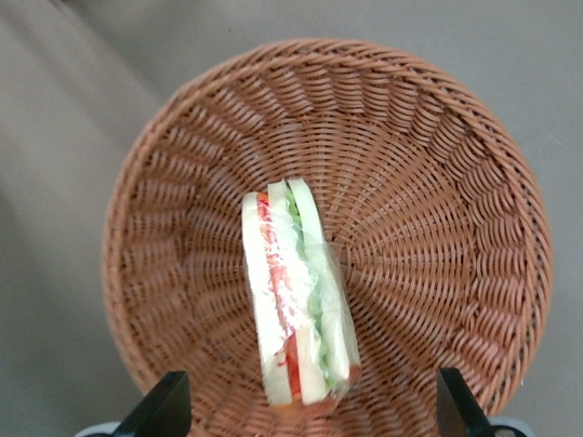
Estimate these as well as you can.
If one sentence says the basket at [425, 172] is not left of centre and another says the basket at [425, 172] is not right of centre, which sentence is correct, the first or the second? the first
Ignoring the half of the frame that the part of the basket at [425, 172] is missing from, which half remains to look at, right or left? right
